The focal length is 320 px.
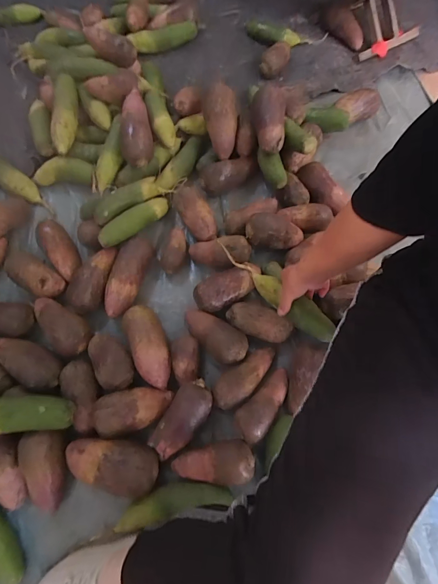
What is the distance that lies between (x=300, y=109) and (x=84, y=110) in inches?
22.25

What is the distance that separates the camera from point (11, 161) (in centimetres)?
87.6

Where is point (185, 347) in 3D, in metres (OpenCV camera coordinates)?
(-0.064, 0.106, 0.619)

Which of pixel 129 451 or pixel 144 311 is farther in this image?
pixel 144 311

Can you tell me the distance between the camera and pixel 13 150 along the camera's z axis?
2.853 ft

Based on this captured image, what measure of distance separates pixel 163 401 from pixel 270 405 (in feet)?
0.652

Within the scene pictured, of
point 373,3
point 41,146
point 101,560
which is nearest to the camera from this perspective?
point 101,560

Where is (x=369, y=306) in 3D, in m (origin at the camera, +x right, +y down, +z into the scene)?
(0.172, 0.017, 0.367)

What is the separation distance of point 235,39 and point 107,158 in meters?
0.720

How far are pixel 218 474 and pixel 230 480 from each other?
2.4cm

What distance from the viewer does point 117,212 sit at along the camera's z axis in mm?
715

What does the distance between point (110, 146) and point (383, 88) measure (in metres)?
0.844

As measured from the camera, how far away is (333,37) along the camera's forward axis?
1052 mm

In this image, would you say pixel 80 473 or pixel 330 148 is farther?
pixel 330 148

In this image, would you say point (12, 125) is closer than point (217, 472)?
No

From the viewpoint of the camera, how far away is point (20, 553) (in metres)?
0.534

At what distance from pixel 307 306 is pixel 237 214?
0.270 m

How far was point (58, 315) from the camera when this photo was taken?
0.647 metres

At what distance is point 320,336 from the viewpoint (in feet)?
1.984

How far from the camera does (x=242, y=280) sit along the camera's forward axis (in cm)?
66.9

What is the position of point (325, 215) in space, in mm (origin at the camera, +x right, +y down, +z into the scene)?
(245, -175, 738)

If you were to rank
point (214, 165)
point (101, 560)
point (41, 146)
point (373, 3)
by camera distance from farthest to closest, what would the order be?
point (373, 3)
point (41, 146)
point (214, 165)
point (101, 560)

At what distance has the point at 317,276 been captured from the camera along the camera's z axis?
0.502 meters
